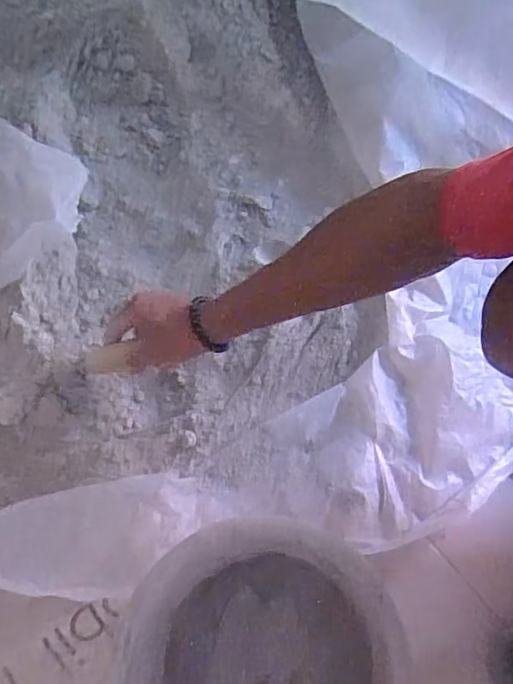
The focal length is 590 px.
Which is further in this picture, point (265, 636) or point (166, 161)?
point (166, 161)

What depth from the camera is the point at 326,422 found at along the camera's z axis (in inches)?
26.10

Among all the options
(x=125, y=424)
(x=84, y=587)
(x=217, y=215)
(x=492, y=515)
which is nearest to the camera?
(x=84, y=587)

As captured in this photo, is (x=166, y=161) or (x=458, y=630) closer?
(x=458, y=630)

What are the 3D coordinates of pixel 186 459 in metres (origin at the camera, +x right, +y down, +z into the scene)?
(-0.073, 0.132, 0.652)

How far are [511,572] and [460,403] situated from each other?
0.19 meters

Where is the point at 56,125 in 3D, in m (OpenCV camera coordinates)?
(-0.236, -0.256, 0.764)

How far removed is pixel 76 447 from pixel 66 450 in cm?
1.1

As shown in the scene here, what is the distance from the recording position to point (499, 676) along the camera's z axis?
56.3 centimetres

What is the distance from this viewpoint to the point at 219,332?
0.57m

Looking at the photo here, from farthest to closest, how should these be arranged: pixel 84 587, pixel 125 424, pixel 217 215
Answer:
1. pixel 217 215
2. pixel 125 424
3. pixel 84 587

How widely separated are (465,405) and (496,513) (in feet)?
0.41

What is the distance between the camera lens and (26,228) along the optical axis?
626 millimetres

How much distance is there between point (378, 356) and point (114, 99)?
45.5cm

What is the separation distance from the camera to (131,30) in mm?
769

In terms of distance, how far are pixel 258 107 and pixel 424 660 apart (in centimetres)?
69.1

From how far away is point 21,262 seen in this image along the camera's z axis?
2.100 ft

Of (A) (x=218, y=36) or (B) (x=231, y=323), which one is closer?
(B) (x=231, y=323)

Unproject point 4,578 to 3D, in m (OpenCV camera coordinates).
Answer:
(-0.236, 0.228, 0.569)

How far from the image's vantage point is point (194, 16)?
817mm

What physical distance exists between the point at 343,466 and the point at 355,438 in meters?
0.04

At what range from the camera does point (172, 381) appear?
706 millimetres

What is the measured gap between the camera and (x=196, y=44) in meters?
0.80
